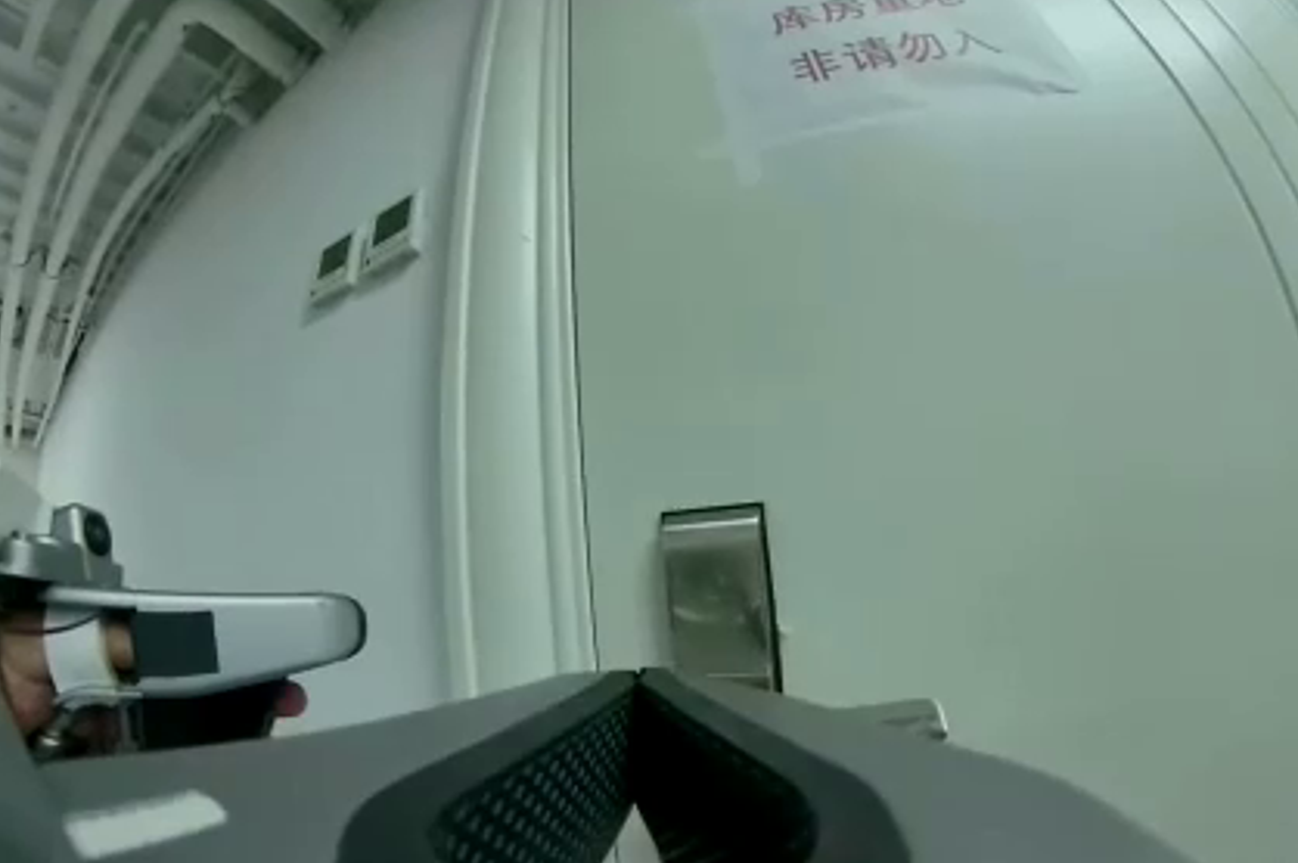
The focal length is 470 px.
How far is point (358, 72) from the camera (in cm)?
63.3
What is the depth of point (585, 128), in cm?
39.6
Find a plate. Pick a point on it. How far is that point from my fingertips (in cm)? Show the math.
Where the fingertips would meet: pixel (610, 666), depth ≈ 10.7 cm
Plate: pixel (718, 591), depth ≈ 28.2 cm
Ahead = object depth − fingertip depth = 28.2 − 10.7 = 17.5 cm
Right of the fingertips ≈ 5.6 cm
Down from the fingertips ≈ 3.7 cm
Distance = √(ahead² + right² + down²) = √(17.5² + 5.6² + 3.7²) = 18.7 cm
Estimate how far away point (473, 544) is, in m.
0.339
